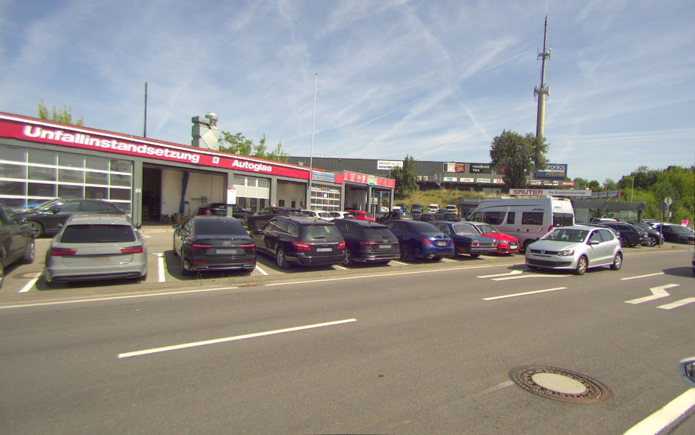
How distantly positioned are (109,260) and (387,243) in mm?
7427

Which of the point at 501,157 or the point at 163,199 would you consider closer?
the point at 163,199

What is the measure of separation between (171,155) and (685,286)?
2216 cm

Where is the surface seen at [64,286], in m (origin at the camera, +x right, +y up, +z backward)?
(-5.64, -1.25, -7.03)

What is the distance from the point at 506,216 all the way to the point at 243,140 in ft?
124

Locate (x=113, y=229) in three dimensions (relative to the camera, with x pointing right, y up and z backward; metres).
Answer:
(-5.08, -0.19, -7.66)

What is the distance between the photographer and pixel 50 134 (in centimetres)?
1584

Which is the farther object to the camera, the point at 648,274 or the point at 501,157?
the point at 501,157

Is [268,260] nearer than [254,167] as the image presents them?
Yes

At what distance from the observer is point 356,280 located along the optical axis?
340 inches

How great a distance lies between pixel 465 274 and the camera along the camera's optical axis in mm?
9795

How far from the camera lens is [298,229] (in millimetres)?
10091

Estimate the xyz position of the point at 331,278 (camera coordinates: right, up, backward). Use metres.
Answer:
(-0.46, -1.41, -8.87)

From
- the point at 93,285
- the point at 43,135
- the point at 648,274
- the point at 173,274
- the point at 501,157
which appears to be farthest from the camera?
the point at 501,157

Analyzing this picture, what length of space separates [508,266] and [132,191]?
60.2ft

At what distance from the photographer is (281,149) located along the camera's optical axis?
52837 mm

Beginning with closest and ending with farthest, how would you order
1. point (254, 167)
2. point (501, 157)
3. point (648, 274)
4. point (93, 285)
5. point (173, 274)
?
1. point (93, 285)
2. point (173, 274)
3. point (648, 274)
4. point (254, 167)
5. point (501, 157)

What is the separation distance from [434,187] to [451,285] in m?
71.6

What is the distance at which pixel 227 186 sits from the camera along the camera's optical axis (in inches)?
913

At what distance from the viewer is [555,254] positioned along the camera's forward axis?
1152cm

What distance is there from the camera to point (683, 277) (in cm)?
1000

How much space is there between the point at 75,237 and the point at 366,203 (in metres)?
30.6

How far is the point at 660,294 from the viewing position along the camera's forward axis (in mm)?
7540
